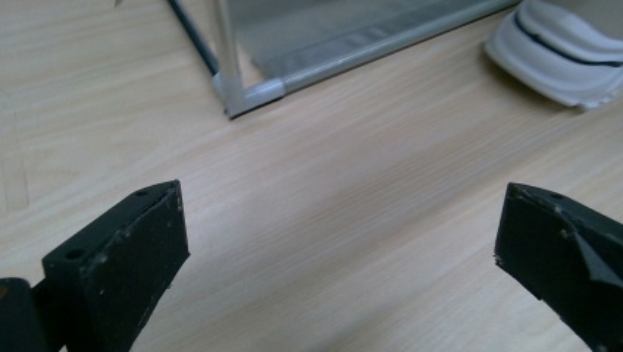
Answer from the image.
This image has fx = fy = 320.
**What's nearer the camera in this picture, the point at (27,266) or the point at (397,113)?**
point at (27,266)

**What's the as-the-crow-flies distance from the point at (353,320) to the point at (570,187) in centimetres? Just the number.**
14.8

**Give the 3D distance separating the point at (27,266) and the point at (397,113). Measure in centimetres. Just the number.**
21.2

**Looking at this photo, what's the depth of the point at (457,165) in centimetres? Just the number.**
18.7

**How much distance separates the camera from the point at (219,169) in centimetres? Just the number.**
17.8

**How much distance separates the camera from the point at (257,132) in centimetres? Just the number.**
19.2

